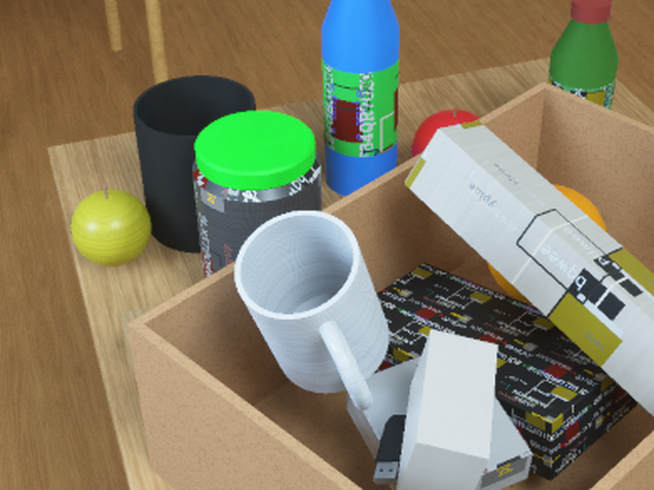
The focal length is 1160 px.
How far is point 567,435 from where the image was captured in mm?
662

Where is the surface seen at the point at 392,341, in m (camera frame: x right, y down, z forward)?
(0.041, 0.061, 0.727)

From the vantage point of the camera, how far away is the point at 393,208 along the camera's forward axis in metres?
0.775

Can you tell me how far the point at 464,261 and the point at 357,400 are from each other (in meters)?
0.301

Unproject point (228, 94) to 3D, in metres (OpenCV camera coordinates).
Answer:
(-0.077, -0.117, 0.904)

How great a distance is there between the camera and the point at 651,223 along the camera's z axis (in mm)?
831

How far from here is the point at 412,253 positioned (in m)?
0.815

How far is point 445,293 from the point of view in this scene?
77.0 centimetres

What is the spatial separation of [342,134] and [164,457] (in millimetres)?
329

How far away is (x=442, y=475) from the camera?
0.567 meters

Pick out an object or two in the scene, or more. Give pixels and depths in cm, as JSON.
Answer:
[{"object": "mug", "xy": [305, 280], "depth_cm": 67.2}, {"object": "block", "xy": [449, 422], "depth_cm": 56.3}, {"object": "box", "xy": [567, 266], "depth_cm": 65.1}, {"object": "plug", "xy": [390, 450], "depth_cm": 60.9}]

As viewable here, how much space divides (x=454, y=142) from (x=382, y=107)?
0.753ft

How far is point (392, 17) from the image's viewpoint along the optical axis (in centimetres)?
87.5

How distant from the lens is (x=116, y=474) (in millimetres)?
1633

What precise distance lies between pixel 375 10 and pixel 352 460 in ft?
1.116
